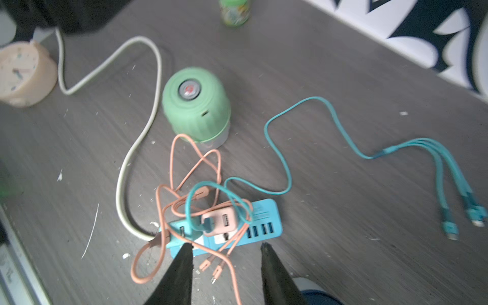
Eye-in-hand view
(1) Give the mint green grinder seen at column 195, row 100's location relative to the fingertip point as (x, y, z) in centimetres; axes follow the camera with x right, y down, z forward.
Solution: (-4.8, -11.1, 10.9)
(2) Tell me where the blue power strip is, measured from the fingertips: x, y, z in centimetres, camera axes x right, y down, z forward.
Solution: (4.1, 4.7, 14.2)
